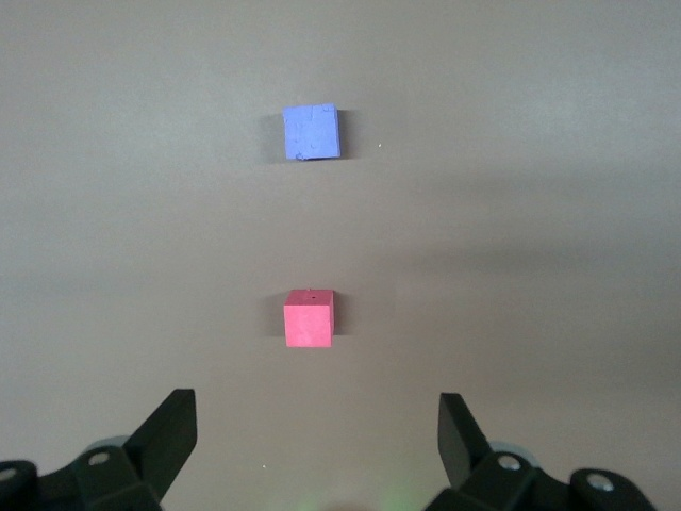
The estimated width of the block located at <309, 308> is 64 millimeters.
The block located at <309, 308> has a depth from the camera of 530 millimeters.
